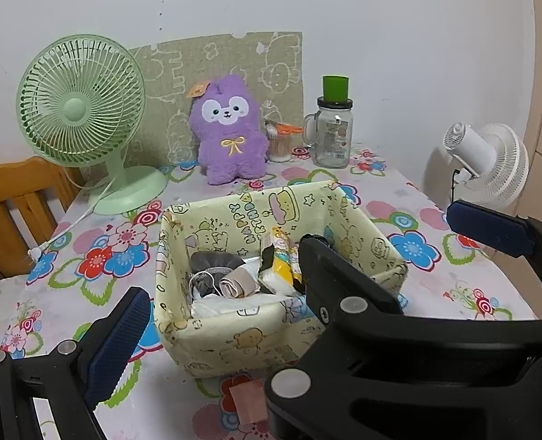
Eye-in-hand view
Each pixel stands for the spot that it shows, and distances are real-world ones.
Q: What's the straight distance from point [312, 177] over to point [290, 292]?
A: roughly 31.1 cm
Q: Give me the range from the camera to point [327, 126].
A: roughly 51.1 cm
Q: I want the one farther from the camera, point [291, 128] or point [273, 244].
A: point [291, 128]
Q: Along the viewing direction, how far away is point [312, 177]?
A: roughly 52.4 cm
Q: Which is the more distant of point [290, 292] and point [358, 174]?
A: point [358, 174]
